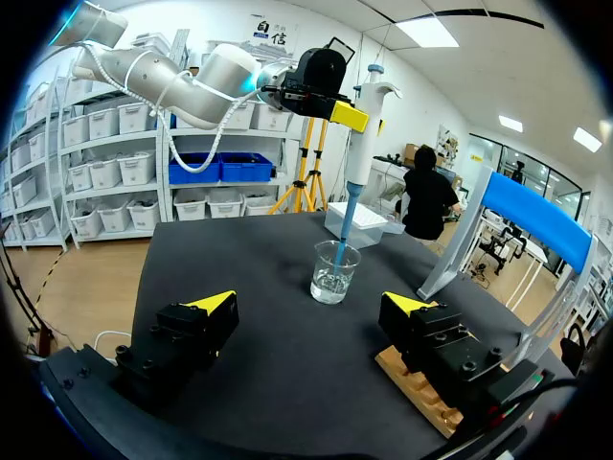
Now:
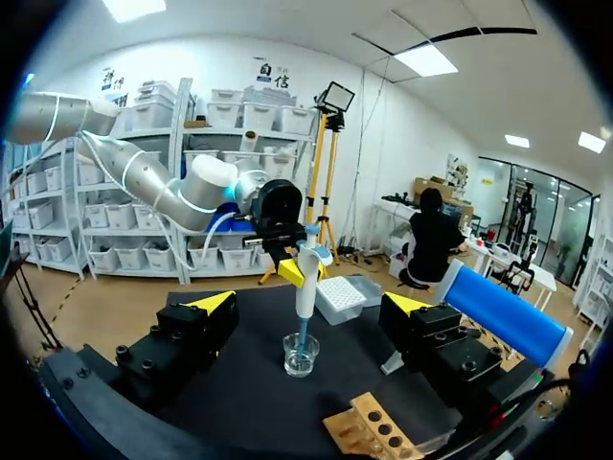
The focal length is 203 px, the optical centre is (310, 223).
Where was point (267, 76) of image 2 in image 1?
[264, 32]
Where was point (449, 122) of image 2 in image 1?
[443, 95]
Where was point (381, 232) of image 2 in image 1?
[371, 193]
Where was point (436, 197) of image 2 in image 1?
[430, 158]
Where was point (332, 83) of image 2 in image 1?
[334, 39]
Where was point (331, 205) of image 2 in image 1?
[323, 160]
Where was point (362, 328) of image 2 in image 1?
[387, 253]
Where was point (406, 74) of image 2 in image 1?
[406, 43]
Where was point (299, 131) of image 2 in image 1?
hidden
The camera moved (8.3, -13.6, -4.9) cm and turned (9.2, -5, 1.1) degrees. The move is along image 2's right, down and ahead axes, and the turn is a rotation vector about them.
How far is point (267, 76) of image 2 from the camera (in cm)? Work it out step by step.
Match in image 1: (264, 32)
Lens distortion: too large to triangulate
Depth: about 173.2 cm
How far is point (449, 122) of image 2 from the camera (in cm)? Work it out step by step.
Match in image 1: (443, 95)
Lens distortion: too large to triangulate
Depth: about 305.1 cm
